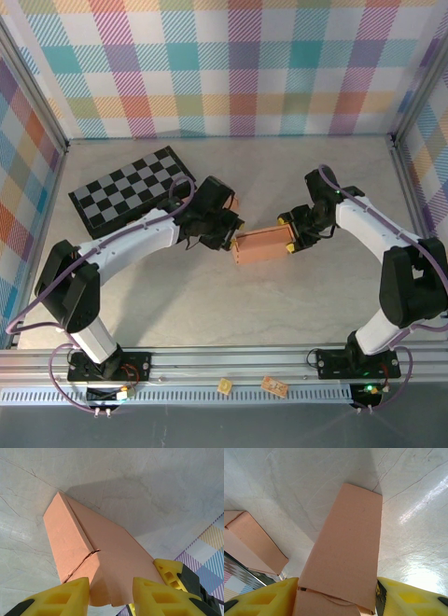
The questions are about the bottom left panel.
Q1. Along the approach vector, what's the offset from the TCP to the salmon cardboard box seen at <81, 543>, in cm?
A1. 3.1 cm forward.

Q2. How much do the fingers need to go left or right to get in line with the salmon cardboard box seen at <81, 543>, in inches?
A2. From here, 1.0 in to the left.

